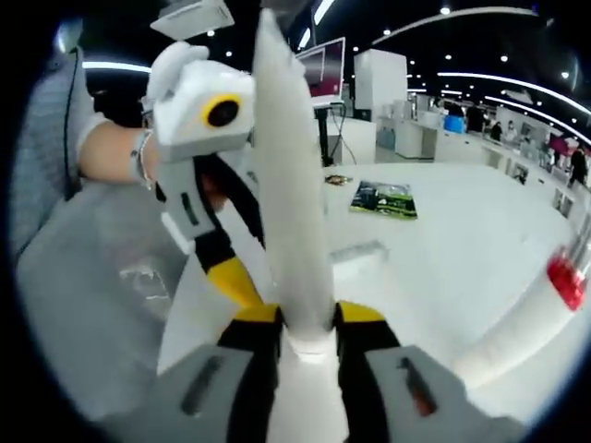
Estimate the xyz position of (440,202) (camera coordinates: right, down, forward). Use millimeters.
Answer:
(279, -30, 331)

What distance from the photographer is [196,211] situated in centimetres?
11.2

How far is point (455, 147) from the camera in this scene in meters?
1.91

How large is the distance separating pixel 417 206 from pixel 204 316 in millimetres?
375

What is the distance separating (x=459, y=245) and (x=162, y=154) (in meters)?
0.36

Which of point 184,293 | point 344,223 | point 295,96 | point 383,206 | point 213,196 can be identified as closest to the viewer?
point 295,96

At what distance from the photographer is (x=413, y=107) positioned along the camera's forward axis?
116.44 inches

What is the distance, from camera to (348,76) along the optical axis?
168.57 inches

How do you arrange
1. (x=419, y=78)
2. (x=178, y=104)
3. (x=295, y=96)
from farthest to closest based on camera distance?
(x=419, y=78) > (x=178, y=104) > (x=295, y=96)

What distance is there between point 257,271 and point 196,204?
5.03 inches

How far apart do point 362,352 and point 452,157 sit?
9.640ft

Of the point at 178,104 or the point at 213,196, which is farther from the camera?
the point at 213,196

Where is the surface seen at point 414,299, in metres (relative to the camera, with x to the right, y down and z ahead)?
(0.111, 0.085, 0.164)

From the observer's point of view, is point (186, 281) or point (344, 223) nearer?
point (186, 281)

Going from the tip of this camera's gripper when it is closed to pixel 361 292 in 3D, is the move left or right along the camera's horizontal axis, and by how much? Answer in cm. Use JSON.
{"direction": "right", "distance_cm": 4.5}

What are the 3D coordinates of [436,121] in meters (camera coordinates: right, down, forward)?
(2.099, -1.545, 2.323)

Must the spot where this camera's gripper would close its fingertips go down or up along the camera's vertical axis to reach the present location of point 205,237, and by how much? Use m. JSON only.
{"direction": "up", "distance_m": 0.042}

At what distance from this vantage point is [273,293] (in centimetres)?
19.0

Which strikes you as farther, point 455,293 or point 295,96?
point 455,293

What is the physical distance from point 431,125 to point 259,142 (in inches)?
137.50

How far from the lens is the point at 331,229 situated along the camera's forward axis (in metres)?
0.28

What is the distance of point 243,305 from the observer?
0.11m

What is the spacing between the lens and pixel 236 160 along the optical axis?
14.9cm

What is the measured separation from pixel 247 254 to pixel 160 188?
0.16 meters

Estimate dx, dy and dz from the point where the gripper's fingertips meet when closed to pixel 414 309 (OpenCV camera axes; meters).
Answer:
(0.095, 0.036, 0.026)

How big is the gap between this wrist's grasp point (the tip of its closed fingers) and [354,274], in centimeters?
7.9

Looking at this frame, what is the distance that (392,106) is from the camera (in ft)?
11.02
